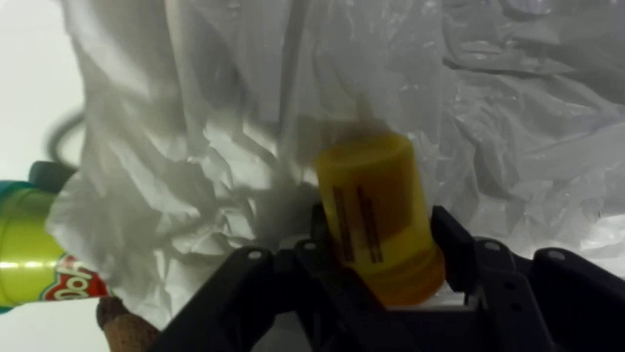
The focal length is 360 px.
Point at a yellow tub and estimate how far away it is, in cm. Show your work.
Pixel: (376, 205)
Endpoints: (331, 234), (426, 209)
Size in the image = √((426 - 331)² + (234 - 209)²) = 98 px
Physical size ≈ 3.6 cm
Distance = focal length × physical size / size in the image = 360 × 3.6 / 98 = 13.2 cm
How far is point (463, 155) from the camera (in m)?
0.159
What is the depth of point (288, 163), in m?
0.148
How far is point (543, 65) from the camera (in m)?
0.146
